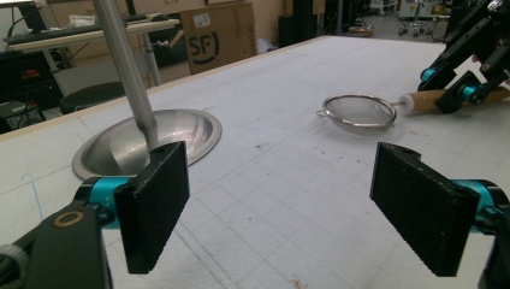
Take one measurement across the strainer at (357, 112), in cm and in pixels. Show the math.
True size ≈ 7.4 cm
Edges: (324, 101), (391, 124)
Apparent size = √((391 − 324)² + (124 − 101)²) = 71 px
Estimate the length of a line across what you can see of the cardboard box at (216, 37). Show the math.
True size ≈ 49.6 cm
Edges: (186, 43), (254, 31)
Apparent size = √((254 − 186)² + (43 − 31)²) = 69 px
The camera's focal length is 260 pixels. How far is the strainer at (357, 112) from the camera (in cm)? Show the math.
Depth = focal length × true size / apparent size = 260 × 7.4 / 71 = 27.1 cm
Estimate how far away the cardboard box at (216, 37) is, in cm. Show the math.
Depth = focal length × true size / apparent size = 260 × 49.6 / 69 = 186.9 cm
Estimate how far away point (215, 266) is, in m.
0.144
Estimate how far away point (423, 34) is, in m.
3.437
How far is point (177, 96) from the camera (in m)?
0.385
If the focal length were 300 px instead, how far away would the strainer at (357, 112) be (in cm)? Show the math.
Depth = focal length × true size / apparent size = 300 × 7.4 / 71 = 31.3 cm
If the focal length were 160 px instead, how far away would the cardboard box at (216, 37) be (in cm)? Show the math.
Depth = focal length × true size / apparent size = 160 × 49.6 / 69 = 115.0 cm
